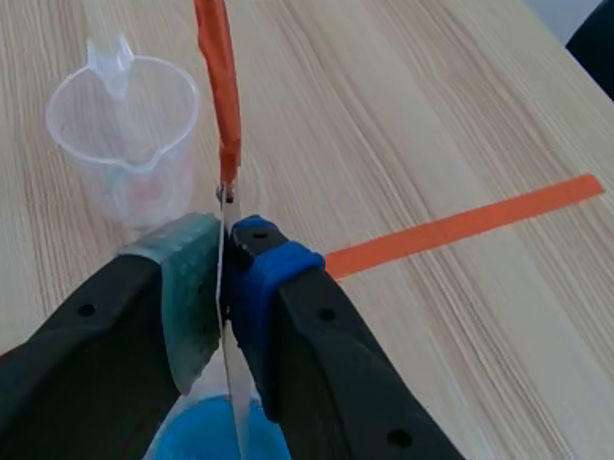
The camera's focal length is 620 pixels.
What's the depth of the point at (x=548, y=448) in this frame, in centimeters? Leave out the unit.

37.1

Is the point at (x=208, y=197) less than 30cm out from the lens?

no

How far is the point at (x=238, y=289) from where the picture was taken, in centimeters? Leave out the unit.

11.2

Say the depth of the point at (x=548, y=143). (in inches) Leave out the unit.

19.5

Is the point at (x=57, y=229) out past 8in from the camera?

yes

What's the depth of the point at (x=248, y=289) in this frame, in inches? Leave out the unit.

4.2

